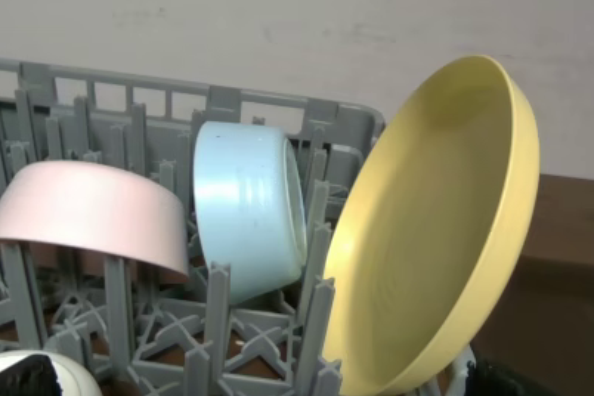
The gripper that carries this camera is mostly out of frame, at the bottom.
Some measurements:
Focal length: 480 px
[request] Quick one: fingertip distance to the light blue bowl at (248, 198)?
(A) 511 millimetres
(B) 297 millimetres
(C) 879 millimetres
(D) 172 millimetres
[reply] (D) 172 millimetres
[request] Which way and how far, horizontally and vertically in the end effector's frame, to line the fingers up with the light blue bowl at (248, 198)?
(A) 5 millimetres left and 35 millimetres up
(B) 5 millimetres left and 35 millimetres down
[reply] (B) 5 millimetres left and 35 millimetres down
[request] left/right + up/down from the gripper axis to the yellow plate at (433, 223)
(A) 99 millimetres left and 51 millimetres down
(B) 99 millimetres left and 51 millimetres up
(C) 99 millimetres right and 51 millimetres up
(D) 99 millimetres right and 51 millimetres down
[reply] (D) 99 millimetres right and 51 millimetres down
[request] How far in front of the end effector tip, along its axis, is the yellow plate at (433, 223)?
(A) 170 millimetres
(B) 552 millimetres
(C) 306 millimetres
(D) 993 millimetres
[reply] (A) 170 millimetres
